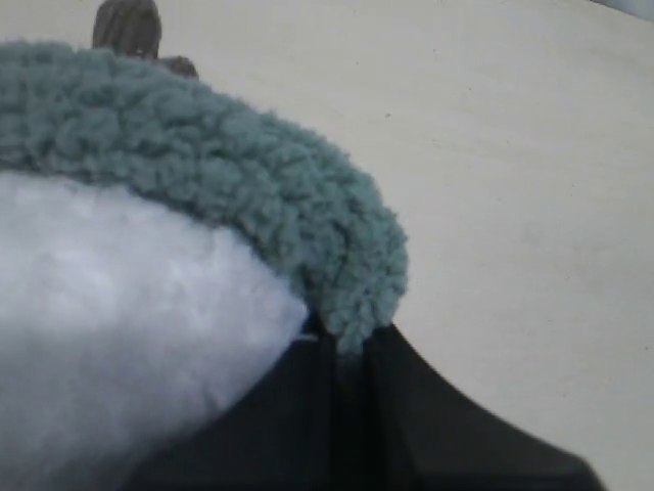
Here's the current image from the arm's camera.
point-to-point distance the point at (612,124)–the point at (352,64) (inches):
9.0
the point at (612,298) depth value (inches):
14.1
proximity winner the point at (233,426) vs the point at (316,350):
point at (233,426)
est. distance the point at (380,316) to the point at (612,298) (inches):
12.6
